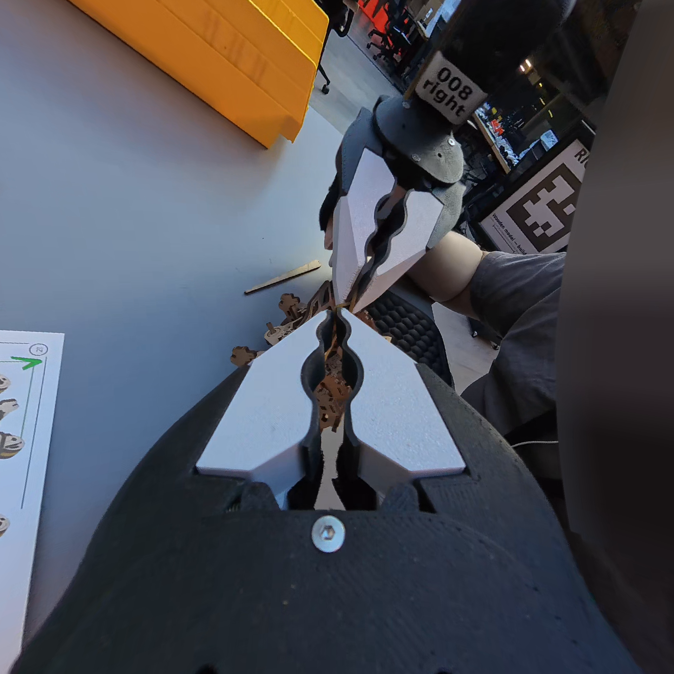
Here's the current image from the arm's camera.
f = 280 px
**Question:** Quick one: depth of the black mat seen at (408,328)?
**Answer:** About 13.1 in from the camera.

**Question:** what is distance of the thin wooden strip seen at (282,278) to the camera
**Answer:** About 10.4 in from the camera.

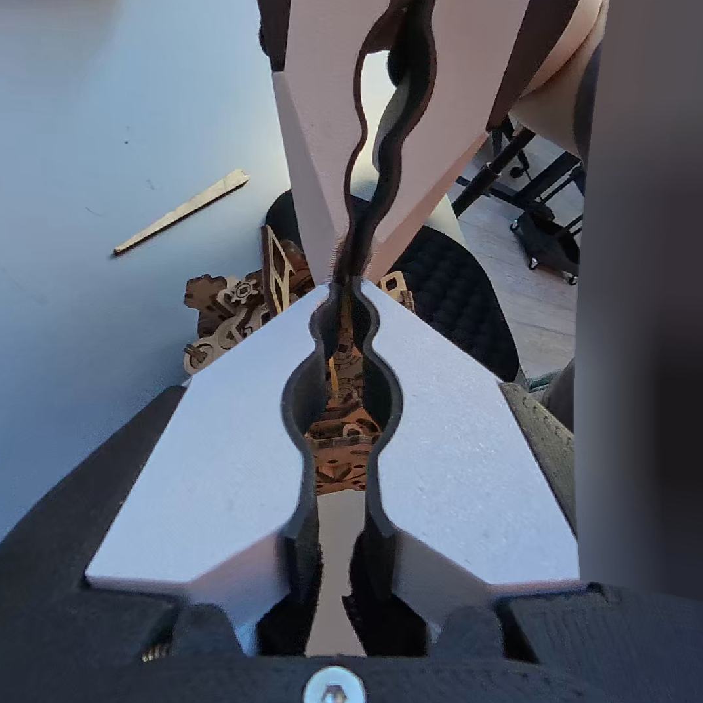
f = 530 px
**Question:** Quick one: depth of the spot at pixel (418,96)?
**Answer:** About 5.6 in from the camera.

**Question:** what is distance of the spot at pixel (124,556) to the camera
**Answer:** About 2.7 in from the camera.

